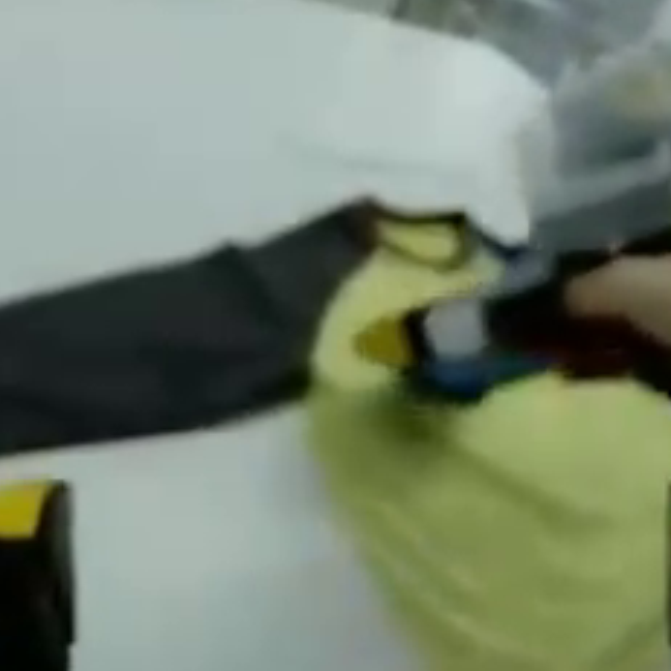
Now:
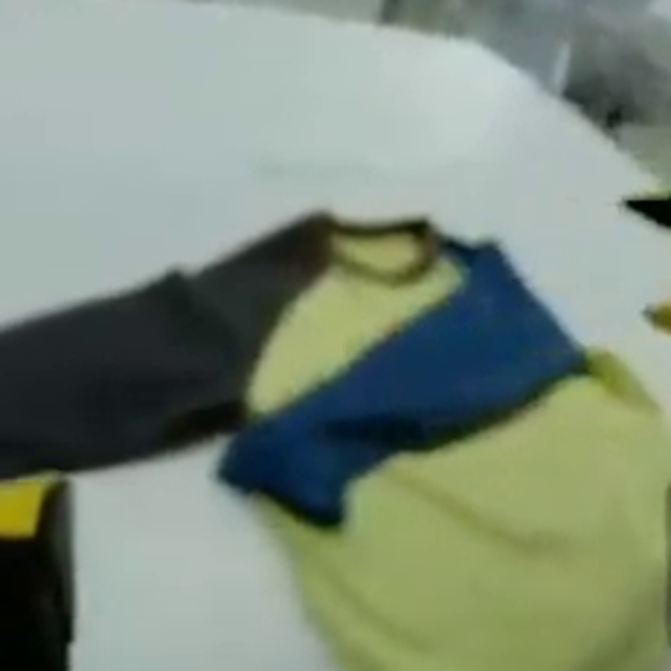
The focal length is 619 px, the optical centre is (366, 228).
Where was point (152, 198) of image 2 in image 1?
[198, 172]
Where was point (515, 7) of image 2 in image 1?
[523, 17]
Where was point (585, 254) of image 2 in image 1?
hidden
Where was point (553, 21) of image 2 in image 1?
[560, 34]
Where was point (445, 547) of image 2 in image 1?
[499, 525]
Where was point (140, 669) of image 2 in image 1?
[210, 646]
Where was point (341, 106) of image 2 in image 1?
[372, 98]
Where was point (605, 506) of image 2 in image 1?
[638, 494]
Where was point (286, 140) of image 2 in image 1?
[323, 127]
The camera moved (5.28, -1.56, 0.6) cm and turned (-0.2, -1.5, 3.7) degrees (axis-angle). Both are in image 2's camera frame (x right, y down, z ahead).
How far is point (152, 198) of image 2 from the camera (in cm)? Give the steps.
Same point in image 1: (198, 172)
Lens distortion: too large to triangulate
Depth ≈ 52.3 cm
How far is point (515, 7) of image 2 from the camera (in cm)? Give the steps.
Same point in image 1: (523, 17)
Lens distortion: too large to triangulate
Depth ≈ 253.9 cm
